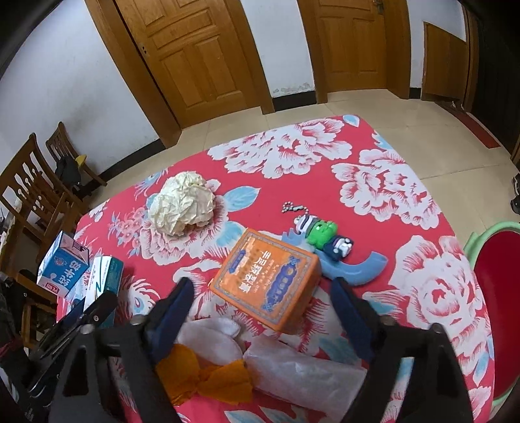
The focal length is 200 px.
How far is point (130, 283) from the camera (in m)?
0.179
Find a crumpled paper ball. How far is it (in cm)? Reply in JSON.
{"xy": [182, 208], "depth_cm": 16.3}
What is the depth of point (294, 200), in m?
0.180
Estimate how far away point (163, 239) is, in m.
0.198
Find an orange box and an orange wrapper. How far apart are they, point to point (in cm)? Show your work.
Orange box: at (269, 279), depth ~ 9.9 cm
Orange wrapper: at (208, 377), depth ~ 8.3 cm
Difference in the image plane ~ 6.5 cm
Depth difference = 9.9 - 8.3 = 1.6 cm
Total distance = sqrt(difference in the image plane**2 + depth difference**2) = sqrt(6.5**2 + 1.6**2) = 6.7 cm
